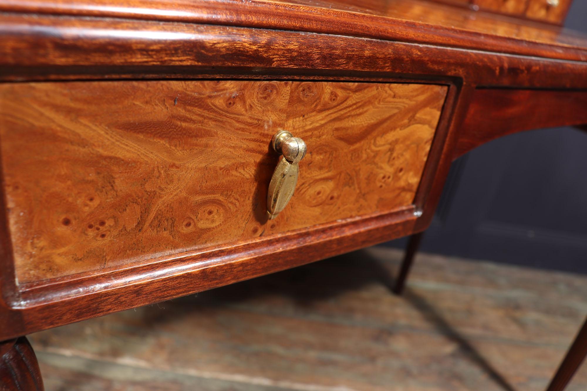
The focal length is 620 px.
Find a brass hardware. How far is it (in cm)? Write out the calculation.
Position in the image: (284, 171)
Edge pixels: (273, 218), (291, 135)
Span in the image = sqrt((291 - 273)^2 + (218 - 135)^2) = 85 px
Physical span: about 5.3 cm
Depth = focal length * physical span / span in the image = 620 * 5.3 / 85 = 38.7 cm
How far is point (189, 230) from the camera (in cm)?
38.1
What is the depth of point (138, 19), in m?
0.324
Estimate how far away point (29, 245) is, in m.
0.340
